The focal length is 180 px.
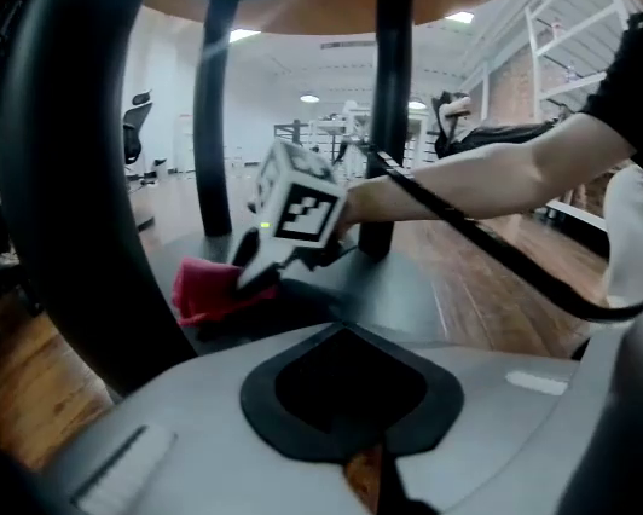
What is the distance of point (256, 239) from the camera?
0.767 ft

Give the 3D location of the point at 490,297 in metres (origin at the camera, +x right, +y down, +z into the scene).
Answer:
(0.293, 0.081, 0.245)

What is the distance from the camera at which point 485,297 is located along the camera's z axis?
24.6 cm

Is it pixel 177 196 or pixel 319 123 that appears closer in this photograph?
pixel 177 196

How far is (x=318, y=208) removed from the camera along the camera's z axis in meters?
0.160

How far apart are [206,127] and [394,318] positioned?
0.510 meters

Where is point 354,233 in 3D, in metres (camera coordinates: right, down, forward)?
(0.090, -0.064, 0.485)

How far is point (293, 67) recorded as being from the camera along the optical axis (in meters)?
3.159

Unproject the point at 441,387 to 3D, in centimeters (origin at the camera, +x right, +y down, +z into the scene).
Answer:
(3.9, 4.5, 4.8)

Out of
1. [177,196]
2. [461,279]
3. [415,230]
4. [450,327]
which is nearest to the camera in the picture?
[450,327]

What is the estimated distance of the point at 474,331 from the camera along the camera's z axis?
0.195m

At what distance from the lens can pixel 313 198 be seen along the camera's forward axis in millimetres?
151

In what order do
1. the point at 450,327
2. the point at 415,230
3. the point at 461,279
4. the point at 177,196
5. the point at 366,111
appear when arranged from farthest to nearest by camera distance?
the point at 366,111, the point at 177,196, the point at 415,230, the point at 461,279, the point at 450,327

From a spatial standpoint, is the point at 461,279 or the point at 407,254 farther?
the point at 407,254

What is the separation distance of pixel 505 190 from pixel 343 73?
534.4cm

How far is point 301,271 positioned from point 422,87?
478.2 cm

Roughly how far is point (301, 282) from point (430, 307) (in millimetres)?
202

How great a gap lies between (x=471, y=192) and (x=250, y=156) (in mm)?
4961

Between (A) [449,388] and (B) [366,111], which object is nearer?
(A) [449,388]

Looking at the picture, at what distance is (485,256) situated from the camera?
373mm

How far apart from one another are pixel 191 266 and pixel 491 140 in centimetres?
184.6

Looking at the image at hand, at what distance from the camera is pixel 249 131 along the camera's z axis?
12.167ft

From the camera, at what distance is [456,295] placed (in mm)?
260
